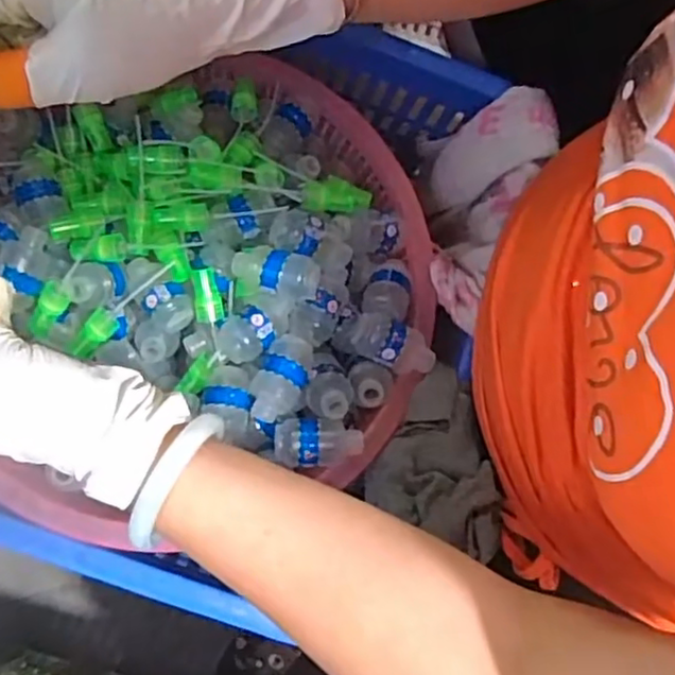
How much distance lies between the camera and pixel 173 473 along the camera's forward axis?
0.31 meters

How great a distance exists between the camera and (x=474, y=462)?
44.0cm

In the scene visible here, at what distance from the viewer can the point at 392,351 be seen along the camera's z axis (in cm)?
45.2

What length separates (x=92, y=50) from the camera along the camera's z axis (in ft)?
0.79

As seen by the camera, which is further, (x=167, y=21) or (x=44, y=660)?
(x=44, y=660)

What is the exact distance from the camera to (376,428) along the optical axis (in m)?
0.46

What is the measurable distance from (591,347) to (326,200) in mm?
234

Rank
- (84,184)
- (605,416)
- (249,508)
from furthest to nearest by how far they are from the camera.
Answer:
(84,184)
(249,508)
(605,416)

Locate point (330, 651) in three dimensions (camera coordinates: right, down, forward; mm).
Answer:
(-5, 136, 301)

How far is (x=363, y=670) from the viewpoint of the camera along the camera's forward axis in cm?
29.9

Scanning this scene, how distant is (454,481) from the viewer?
442 millimetres

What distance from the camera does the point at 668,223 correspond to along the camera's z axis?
0.26 metres

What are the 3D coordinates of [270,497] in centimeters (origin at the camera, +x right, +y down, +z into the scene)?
(-3.3, 7.3, 31.6)

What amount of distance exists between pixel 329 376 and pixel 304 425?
0.04 metres

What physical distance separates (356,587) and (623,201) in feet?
0.63

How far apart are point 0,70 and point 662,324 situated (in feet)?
0.85

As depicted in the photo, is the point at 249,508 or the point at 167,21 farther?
the point at 249,508

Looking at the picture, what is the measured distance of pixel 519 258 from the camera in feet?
1.38

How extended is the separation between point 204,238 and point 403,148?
243 millimetres

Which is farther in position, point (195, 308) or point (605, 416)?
point (195, 308)

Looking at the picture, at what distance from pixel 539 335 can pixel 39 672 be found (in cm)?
68.2

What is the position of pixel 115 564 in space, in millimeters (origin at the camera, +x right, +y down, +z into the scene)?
(-141, 141, 420)

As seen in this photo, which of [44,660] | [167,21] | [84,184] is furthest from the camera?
[44,660]
